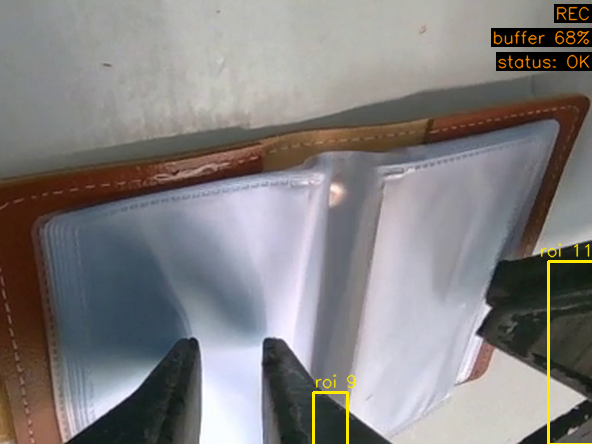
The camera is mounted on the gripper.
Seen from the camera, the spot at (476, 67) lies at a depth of 0.166 meters.
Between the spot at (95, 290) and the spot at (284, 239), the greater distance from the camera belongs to the spot at (284, 239).
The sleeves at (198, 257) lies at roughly 0.139 meters from the camera.
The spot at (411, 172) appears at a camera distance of 0.160 meters.
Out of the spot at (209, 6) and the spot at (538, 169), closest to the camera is the spot at (209, 6).
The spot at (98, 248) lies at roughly 0.125 meters from the camera.
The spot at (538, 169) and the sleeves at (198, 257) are 0.107 meters apart.
